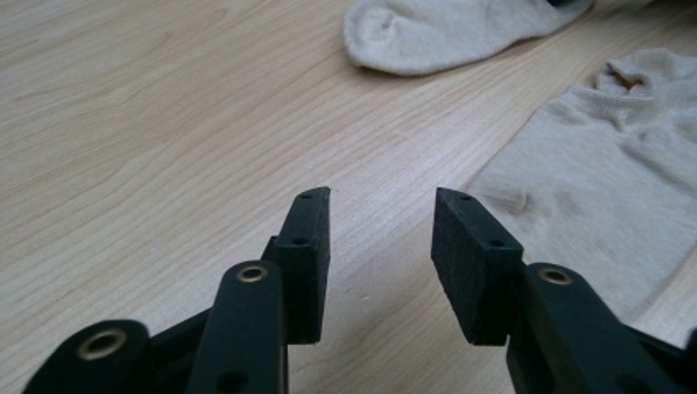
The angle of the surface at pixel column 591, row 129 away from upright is 90°.
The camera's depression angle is 58°.
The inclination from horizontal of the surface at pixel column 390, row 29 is 2°.
